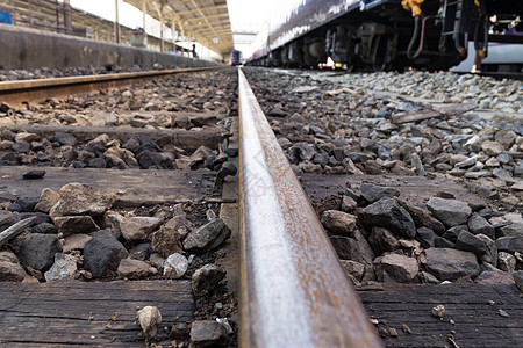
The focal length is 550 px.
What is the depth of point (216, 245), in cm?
119.5
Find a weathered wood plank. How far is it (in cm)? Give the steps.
Pixel: (128, 132)
Opposite edges: (9, 128), (223, 137)
Size in pixels = √((223 - 9)² + (137 - 128)²) = 214 px
Real size ≈ 80.0 cm
Depth = focal length · real size / size in pixels = 550 · 80.0 / 214 = 205.6 cm
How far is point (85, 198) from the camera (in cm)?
130.9
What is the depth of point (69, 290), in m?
1.043
